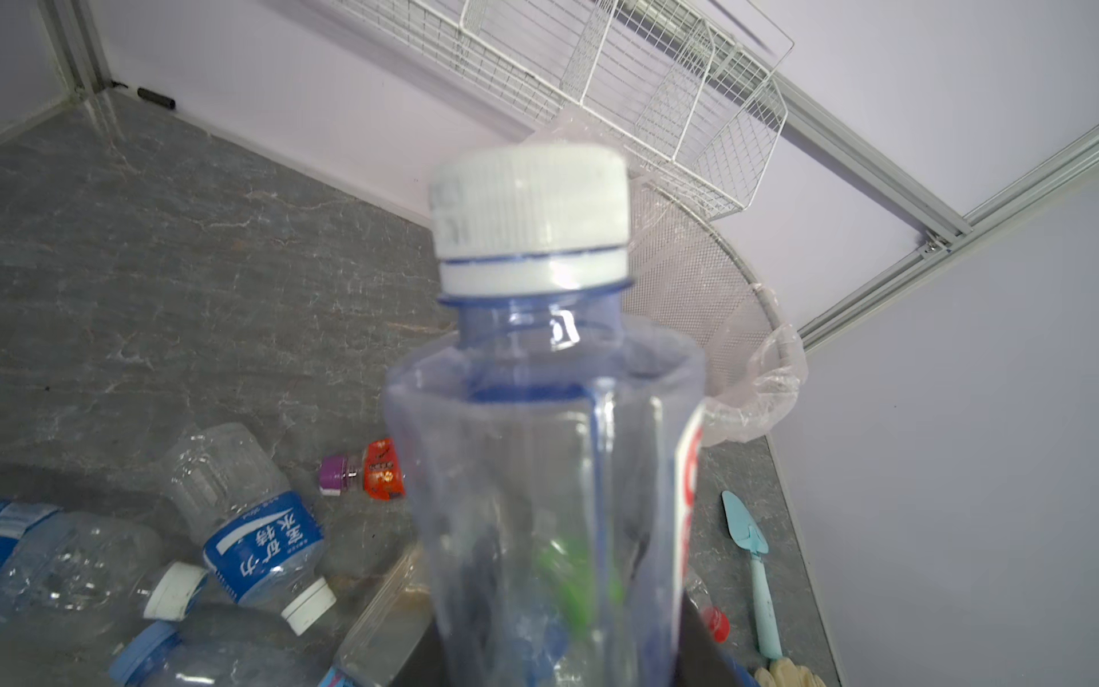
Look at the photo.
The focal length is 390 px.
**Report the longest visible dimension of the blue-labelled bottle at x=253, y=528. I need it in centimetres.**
16.8

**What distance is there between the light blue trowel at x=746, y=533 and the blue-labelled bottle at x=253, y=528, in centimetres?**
59.0

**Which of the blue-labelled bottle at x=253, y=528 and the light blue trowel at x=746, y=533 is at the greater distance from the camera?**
light blue trowel

